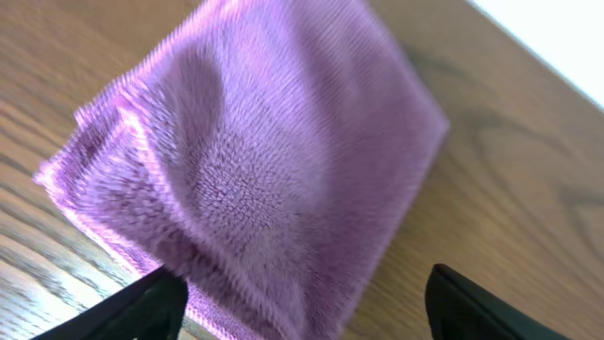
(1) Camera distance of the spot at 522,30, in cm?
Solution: 26.7 cm
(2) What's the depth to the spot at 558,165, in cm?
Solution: 26.2 cm
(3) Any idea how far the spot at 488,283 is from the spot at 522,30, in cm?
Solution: 21.9 cm
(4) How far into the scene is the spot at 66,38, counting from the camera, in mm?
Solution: 179 mm
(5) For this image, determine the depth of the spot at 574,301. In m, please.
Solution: 0.248 m
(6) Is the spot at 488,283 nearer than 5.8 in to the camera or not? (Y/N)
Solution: N
